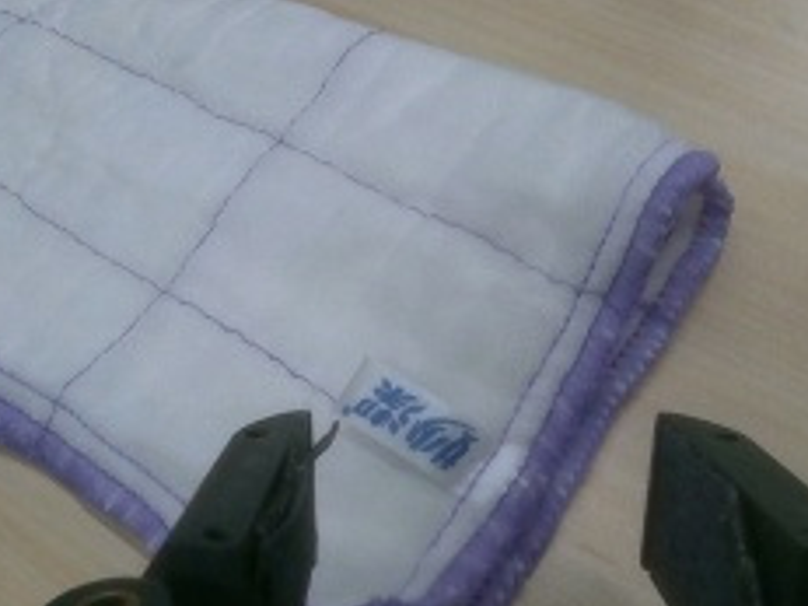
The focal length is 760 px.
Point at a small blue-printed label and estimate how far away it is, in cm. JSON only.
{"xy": [400, 415], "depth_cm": 15.0}
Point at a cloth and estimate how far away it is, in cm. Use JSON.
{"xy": [180, 215], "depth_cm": 18.3}
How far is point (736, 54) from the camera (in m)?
0.183
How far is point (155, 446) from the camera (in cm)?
15.6
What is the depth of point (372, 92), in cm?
17.7
